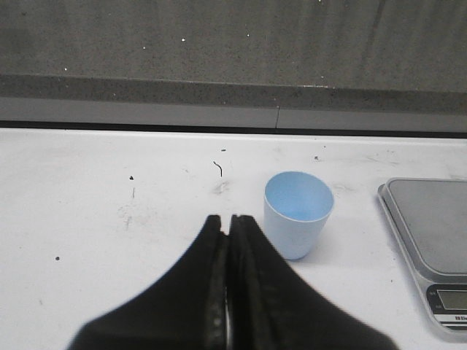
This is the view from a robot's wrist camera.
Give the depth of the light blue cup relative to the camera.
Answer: about 44.2 cm
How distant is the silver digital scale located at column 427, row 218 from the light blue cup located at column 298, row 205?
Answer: about 15.2 cm
